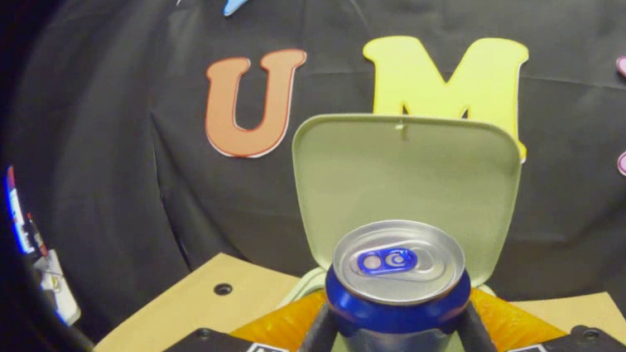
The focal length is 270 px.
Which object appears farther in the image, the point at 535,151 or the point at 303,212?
the point at 535,151

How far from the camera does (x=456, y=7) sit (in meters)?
0.39

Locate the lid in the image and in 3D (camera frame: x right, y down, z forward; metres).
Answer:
(406, 185), at (0.074, 0.009, 0.200)

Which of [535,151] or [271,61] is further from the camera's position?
[271,61]

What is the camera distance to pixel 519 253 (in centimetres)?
42.4

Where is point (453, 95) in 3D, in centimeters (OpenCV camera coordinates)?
(26.6, -18.4, 44.4)

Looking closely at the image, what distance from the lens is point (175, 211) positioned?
0.89 meters

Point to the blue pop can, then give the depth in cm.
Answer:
(398, 297), 8.1 cm

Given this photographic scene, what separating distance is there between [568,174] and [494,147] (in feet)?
1.30

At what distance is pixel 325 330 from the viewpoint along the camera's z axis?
0.10m

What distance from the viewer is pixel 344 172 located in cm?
22.0

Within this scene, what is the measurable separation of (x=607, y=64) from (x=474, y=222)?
20.23 inches

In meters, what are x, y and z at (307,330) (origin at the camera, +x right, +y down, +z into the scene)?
(-0.008, 0.073, 0.095)

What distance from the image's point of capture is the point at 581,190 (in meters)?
0.32

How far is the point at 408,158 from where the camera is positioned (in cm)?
19.1

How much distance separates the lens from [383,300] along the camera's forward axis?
0.268 ft

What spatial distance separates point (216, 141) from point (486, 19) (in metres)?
0.74

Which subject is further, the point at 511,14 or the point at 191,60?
the point at 191,60

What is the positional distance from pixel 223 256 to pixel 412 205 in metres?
0.79
